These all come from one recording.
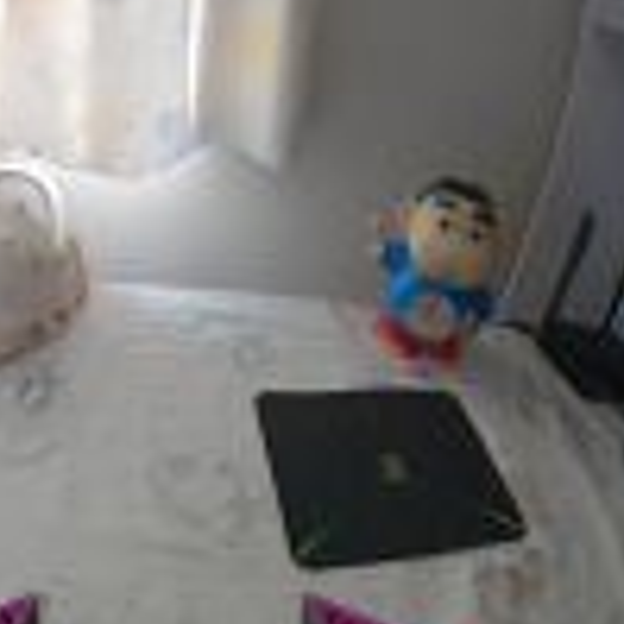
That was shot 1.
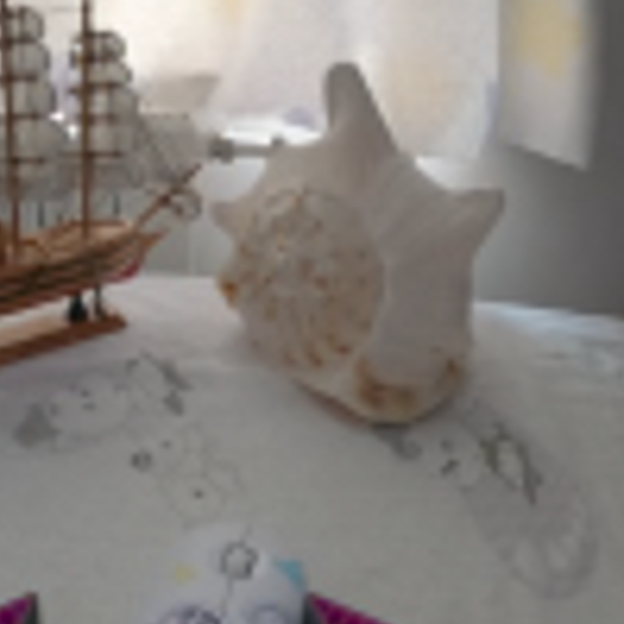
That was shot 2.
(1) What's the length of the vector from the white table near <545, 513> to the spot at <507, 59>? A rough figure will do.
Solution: Straight line: 566 millimeters.
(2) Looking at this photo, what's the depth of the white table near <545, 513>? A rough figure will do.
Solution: Maybe 274 millimeters.
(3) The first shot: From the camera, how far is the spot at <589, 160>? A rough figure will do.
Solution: About 881 millimeters.
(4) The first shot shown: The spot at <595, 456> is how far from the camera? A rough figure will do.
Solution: Approximately 622 millimeters.
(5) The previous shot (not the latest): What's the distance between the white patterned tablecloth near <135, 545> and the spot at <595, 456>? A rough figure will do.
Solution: It's about 562 millimeters.
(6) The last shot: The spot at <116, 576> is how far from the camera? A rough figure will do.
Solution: Approximately 196 millimeters.
